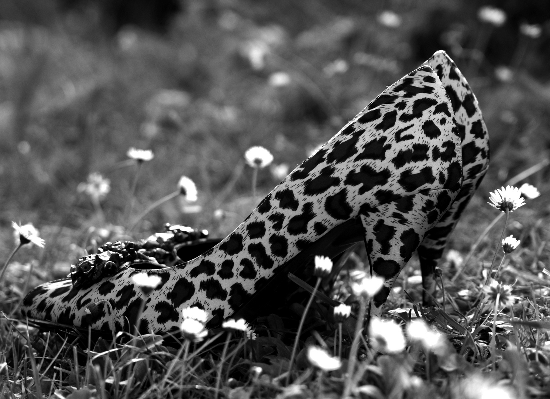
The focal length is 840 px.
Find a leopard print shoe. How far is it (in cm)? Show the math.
Pixel: (306, 220)
Opposite edges: (35, 319), (461, 140)
Apparent size = sqrt((461 - 35)**2 + (319 - 140)**2) = 462 px
Actual size ~ 24.8 cm
Distance = focal length * actual size / apparent size = 840 * 24.8 / 462 = 45.1 cm
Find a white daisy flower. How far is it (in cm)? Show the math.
Pixel: (423, 334)
Opposite edges: (408, 324), (440, 343)
Apparent size = sqrt((440 - 408)**2 + (343 - 324)**2) = 37 px
Actual size ~ 1.6 cm
Distance = focal length * actual size / apparent size = 840 * 1.6 / 37 = 36.3 cm
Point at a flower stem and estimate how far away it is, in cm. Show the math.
Pixel: (301, 327)
Opposite edges: (286, 384), (318, 277)
Apparent size = sqrt((318 - 286)**2 + (384 - 277)**2) = 112 px
Actual size ~ 5.3 cm
Distance = focal length * actual size / apparent size = 840 * 5.3 / 112 = 39.8 cm
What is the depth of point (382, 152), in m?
0.443
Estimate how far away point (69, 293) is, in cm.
49.1
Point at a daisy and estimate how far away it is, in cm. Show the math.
Pixel: (386, 336)
Opposite edges: (370, 322), (402, 350)
Apparent size = sqrt((402 - 370)**2 + (350 - 322)**2) = 43 px
Actual size ~ 1.8 cm
Distance = focal length * actual size / apparent size = 840 * 1.8 / 43 = 35.2 cm
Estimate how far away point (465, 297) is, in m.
0.525
